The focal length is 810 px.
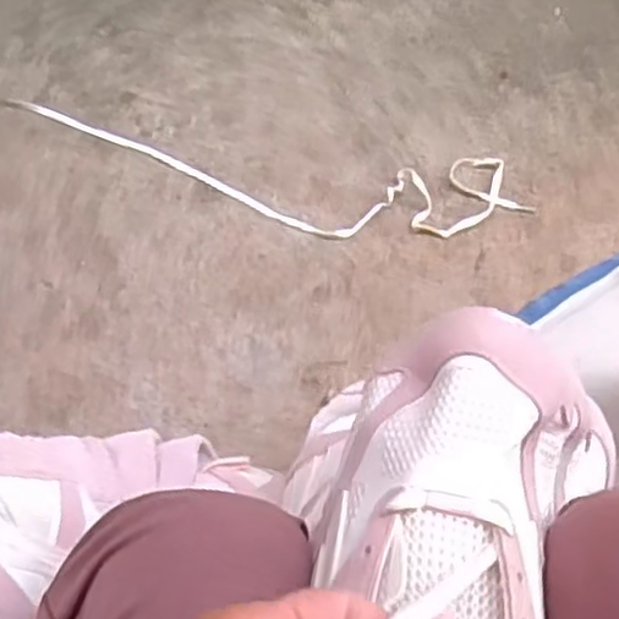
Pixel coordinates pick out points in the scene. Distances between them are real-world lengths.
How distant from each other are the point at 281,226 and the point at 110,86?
30.8 centimetres

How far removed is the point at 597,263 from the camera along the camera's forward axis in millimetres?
885

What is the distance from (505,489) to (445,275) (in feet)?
1.88

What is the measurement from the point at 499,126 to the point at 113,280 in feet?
1.60

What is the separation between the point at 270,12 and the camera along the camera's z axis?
3.573 feet

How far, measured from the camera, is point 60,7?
108.4 centimetres

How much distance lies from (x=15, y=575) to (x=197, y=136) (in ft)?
2.07

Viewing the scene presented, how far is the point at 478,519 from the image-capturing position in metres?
0.31

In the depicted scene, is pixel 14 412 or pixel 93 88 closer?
pixel 14 412

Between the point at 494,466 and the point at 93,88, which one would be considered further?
the point at 93,88

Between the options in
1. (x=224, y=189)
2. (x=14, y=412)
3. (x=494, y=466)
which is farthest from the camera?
(x=224, y=189)

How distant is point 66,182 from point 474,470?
0.74 m

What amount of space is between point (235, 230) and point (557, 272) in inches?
14.03

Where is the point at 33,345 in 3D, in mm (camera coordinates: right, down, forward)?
(-289, 38, 852)

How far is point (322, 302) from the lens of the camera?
872 millimetres

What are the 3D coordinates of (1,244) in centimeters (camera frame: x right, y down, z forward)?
(-34.1, -7.2, 90.5)

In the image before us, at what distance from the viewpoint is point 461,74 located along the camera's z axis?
1022 mm

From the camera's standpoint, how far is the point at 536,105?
99.3cm

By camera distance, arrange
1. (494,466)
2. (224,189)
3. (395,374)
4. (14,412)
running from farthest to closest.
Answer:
(224,189) → (14,412) → (395,374) → (494,466)

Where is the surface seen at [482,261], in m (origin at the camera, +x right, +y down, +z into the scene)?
(0.188, -0.052, 0.886)

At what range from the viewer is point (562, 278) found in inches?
34.53

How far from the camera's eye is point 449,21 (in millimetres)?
1067

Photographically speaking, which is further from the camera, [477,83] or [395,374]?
[477,83]
